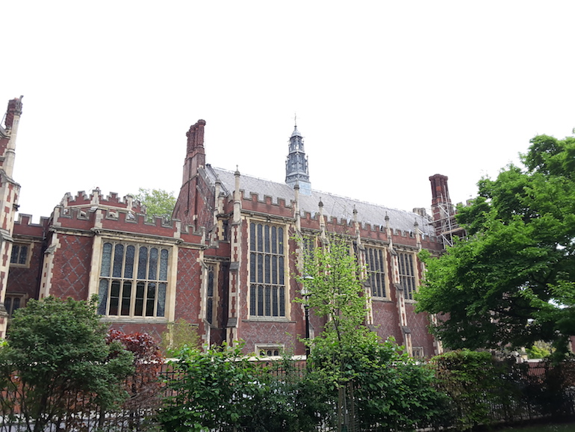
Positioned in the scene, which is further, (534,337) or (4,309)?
(4,309)

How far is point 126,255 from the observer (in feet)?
63.5

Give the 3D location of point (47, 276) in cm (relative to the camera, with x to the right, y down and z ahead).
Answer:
(-979, 245, 1736)

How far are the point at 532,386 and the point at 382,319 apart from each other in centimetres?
1516

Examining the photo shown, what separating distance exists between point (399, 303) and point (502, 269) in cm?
1574

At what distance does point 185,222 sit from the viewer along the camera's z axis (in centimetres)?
2888

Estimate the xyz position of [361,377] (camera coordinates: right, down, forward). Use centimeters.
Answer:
(171, 372, 981)

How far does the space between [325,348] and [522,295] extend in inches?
296

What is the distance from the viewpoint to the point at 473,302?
1459 centimetres

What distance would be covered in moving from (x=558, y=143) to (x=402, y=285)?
16406mm

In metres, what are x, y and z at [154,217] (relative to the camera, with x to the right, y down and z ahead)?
(-6.35, 0.09, 20.39)

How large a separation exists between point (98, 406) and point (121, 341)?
1480mm

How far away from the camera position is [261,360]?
9.73 meters

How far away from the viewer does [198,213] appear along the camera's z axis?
2772cm

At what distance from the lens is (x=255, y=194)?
24.8 meters

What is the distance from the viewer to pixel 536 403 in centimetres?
1280

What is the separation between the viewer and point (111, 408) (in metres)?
7.19

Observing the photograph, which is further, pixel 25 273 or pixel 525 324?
pixel 25 273

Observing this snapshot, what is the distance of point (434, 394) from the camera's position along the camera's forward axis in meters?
10.6

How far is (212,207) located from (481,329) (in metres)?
16.8

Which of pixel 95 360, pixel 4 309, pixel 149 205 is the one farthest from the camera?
pixel 149 205

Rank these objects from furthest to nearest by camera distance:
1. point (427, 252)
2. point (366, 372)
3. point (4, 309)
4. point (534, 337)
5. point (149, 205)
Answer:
1. point (149, 205)
2. point (427, 252)
3. point (4, 309)
4. point (534, 337)
5. point (366, 372)
